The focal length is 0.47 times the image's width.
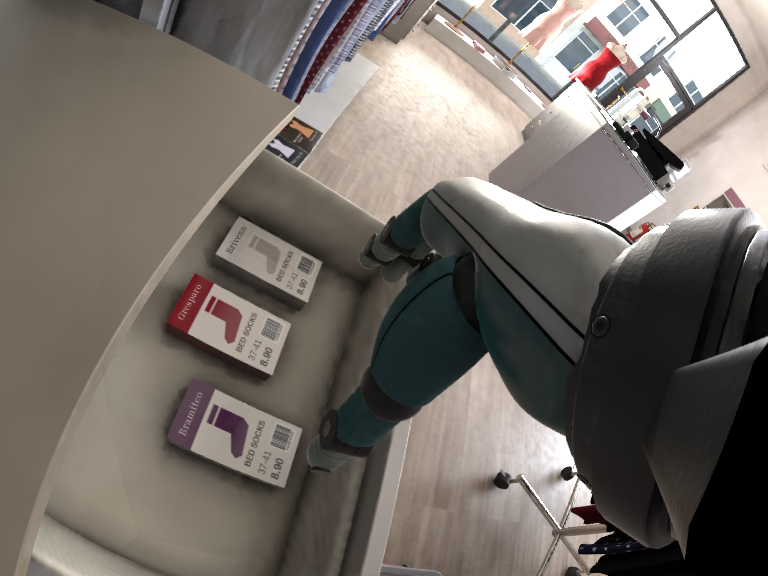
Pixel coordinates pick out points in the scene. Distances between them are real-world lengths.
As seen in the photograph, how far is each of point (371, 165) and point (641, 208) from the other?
1.692m

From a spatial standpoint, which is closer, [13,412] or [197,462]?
[13,412]

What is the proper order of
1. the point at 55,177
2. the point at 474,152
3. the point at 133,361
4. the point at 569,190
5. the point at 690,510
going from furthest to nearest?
the point at 474,152 → the point at 569,190 → the point at 133,361 → the point at 55,177 → the point at 690,510

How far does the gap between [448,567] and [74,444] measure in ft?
3.696

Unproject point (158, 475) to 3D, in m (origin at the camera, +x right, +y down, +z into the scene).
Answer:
(-0.227, 0.189, 0.283)

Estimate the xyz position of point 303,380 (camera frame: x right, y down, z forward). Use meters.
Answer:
(-0.099, 0.114, 0.429)

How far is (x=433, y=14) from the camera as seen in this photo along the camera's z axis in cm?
389.4

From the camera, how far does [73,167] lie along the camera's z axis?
0.649 ft

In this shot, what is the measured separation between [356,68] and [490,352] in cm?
226.6

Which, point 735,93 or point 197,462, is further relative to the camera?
point 735,93

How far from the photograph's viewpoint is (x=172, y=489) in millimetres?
285

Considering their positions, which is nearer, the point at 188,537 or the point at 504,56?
the point at 188,537

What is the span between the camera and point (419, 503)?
0.987 meters

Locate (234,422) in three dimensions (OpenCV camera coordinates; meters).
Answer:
(-0.152, 0.137, 0.332)

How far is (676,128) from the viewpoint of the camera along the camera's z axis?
402.5 centimetres

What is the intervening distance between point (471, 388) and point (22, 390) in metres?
1.366

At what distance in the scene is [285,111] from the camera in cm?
36.3

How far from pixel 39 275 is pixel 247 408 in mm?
243

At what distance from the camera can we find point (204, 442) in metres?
0.304

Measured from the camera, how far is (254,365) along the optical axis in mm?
373

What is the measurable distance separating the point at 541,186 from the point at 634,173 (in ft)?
1.649

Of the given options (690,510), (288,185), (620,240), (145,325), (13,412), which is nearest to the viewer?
(690,510)

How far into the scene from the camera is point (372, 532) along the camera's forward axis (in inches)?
9.38
